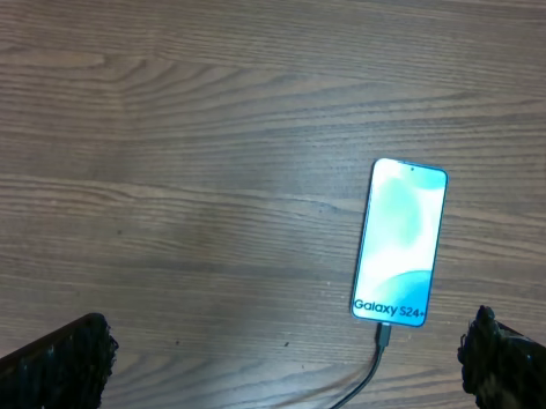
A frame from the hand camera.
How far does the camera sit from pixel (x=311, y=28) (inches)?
14.7 in
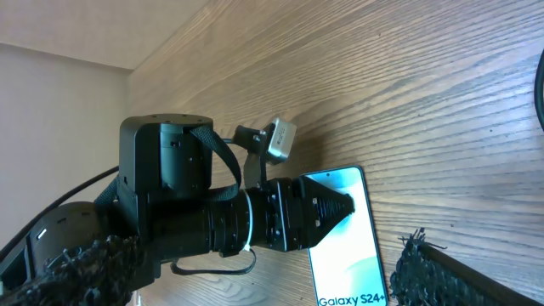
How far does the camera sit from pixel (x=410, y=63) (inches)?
10.9 in
